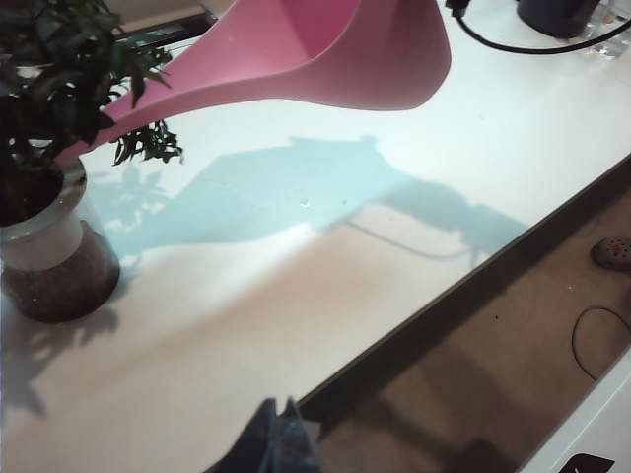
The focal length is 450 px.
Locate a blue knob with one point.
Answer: I don't see any blue knob in this image.
Give me the range from the camera to the plant at (49, 90).
Answer: 21.4 cm
Please tell me the depth of the surface at (461, 191) as seen from the camera.
Answer: 58.7 cm
Locate a can and estimate the distance from the camera (centimetres).
Answer: (326, 59), 32.3 cm
Give the pixel coordinates of the shoe.
Answer: (613, 253)
